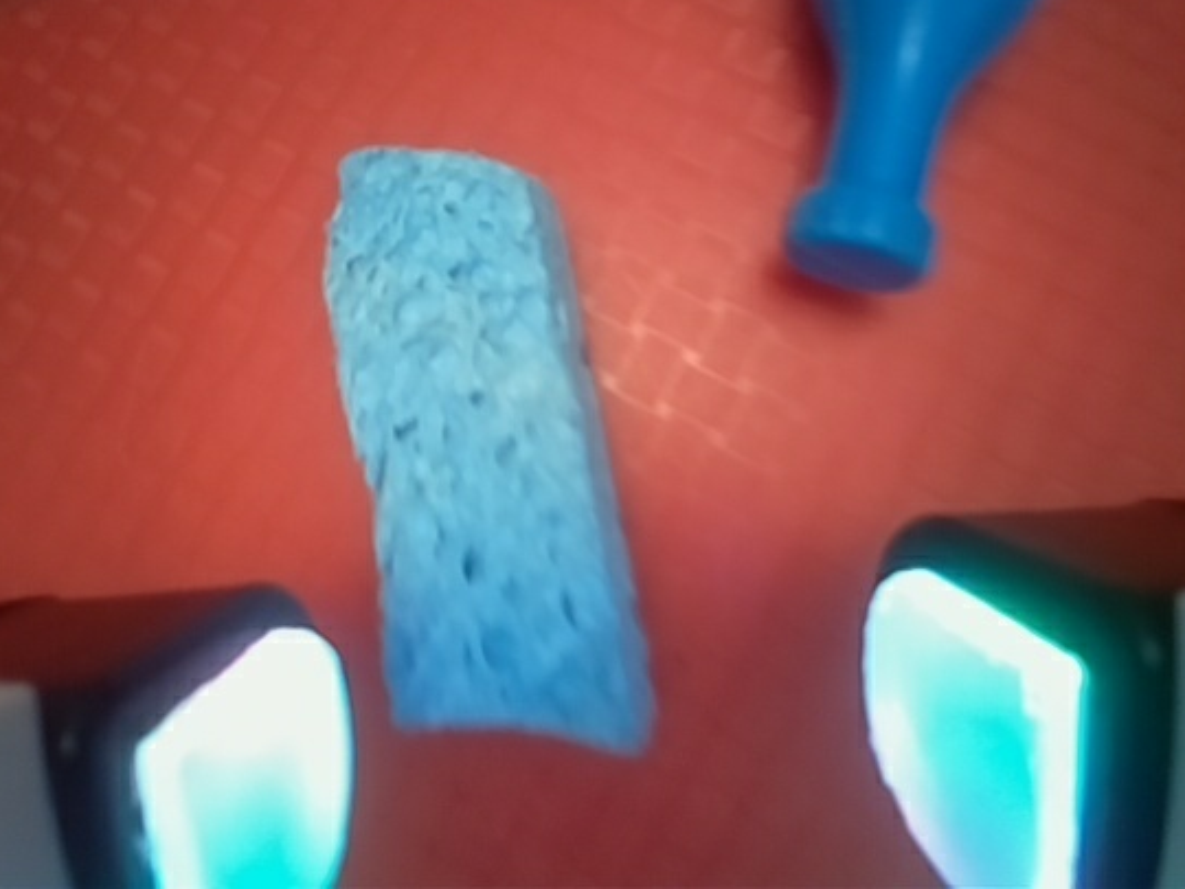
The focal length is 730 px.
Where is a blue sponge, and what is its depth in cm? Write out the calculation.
Position in the image: (490, 462)
Opposite edges: (435, 152), (526, 729)
Size in pixels = sqrt((526 - 435)^2 + (729 - 152)^2) = 584 px
Physical size: about 6.6 cm
Distance = focal length * physical size / size in pixels = 730 * 6.6 / 584 = 8.2 cm
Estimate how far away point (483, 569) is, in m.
0.08
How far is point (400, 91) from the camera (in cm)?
10.6
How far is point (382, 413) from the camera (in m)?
0.08
